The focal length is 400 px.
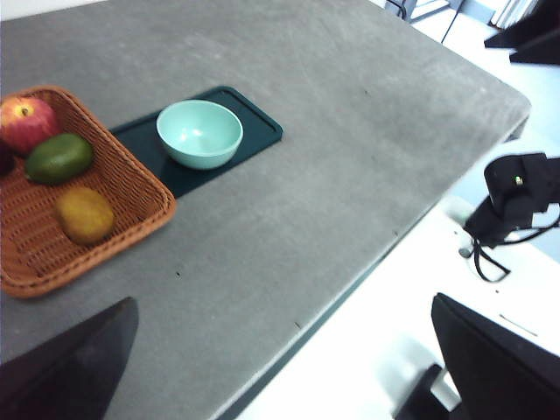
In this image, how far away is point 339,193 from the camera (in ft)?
2.063

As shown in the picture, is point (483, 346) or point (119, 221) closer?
point (483, 346)

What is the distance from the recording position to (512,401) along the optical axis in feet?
0.278

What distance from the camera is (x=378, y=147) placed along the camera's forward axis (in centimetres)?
72.1

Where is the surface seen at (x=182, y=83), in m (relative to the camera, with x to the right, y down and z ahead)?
(-0.188, -0.229, 0.721)

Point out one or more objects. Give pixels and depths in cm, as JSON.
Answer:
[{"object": "plate", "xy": [254, 122], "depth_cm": 68.9}, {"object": "yellowish fruit", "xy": [86, 214], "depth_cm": 44.9}, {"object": "mint-green bowl", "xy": [199, 133], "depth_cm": 62.6}]

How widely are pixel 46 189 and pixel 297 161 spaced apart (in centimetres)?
35.9

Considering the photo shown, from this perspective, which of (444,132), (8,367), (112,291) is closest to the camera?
(8,367)

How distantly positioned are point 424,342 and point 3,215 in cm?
53.7

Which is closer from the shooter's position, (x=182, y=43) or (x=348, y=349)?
(x=348, y=349)

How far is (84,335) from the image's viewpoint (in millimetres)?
97

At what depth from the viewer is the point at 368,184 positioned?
65.5cm

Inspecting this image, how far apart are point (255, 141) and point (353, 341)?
0.354 m

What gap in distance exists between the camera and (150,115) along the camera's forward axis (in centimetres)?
64.8

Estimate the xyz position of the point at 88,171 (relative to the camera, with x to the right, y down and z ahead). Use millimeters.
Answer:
(-267, -53, 540)

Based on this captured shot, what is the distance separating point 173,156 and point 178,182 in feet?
0.126

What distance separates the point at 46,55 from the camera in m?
0.691

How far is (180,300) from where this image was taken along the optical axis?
18.36 inches
